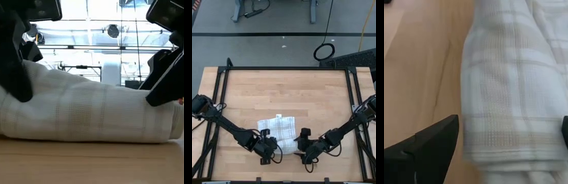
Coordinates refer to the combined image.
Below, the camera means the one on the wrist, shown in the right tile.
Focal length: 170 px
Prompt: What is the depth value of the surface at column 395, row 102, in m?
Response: approx. 0.169 metres

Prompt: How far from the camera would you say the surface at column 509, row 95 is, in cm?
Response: approx. 11.4 centimetres

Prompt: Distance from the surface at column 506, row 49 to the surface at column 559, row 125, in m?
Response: approx. 0.068 metres

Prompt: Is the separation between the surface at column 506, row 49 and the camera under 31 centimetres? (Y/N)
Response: Y

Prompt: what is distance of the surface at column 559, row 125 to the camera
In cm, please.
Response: approx. 10.6 centimetres

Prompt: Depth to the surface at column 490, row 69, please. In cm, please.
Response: approx. 12.2 centimetres

